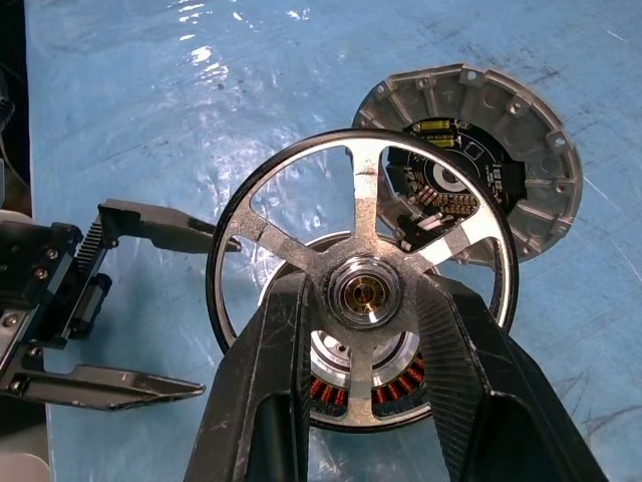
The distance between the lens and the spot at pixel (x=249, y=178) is 101 millimeters.
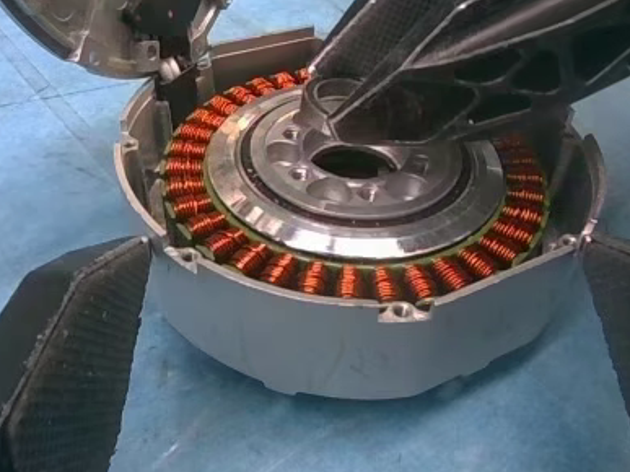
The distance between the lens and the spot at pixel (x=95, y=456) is 79 millimeters.
